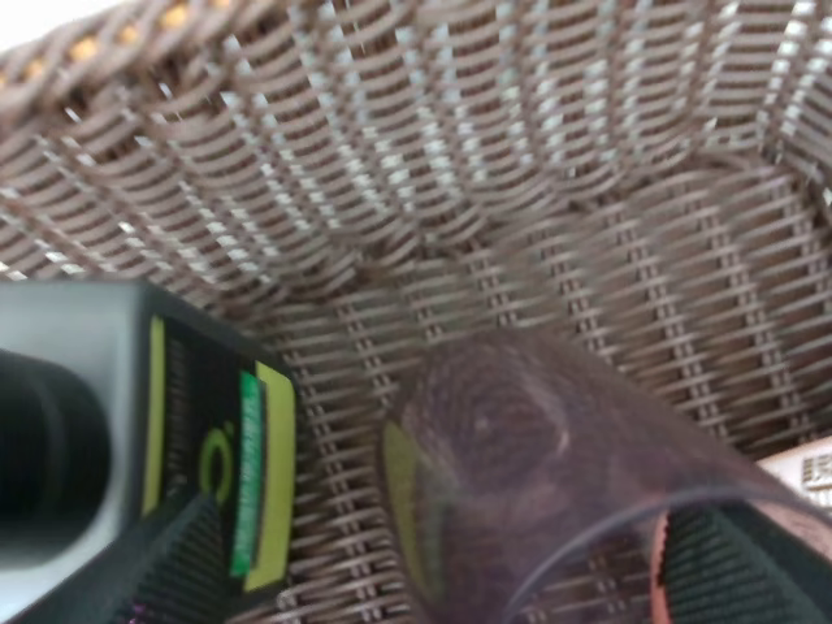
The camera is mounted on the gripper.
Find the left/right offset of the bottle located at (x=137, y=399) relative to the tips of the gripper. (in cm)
4.9 cm left.
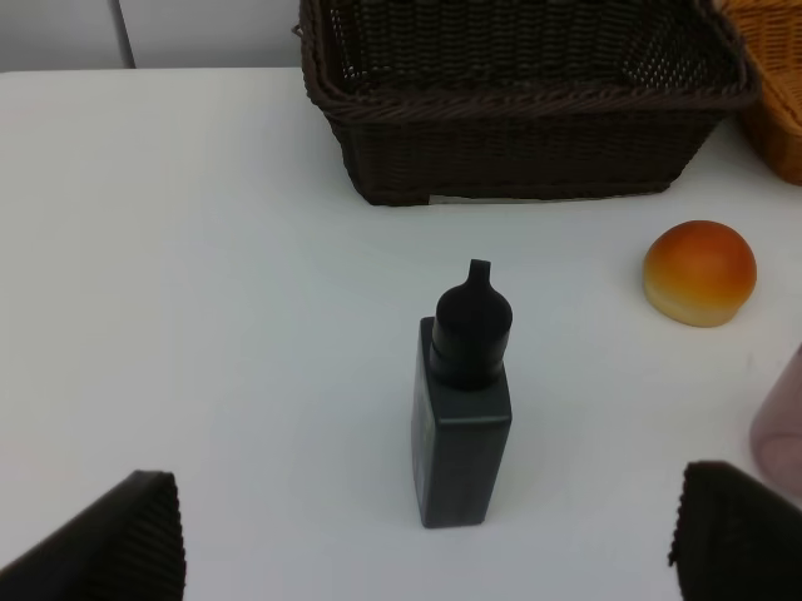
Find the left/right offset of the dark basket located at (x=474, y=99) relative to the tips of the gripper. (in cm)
3.8 cm right.
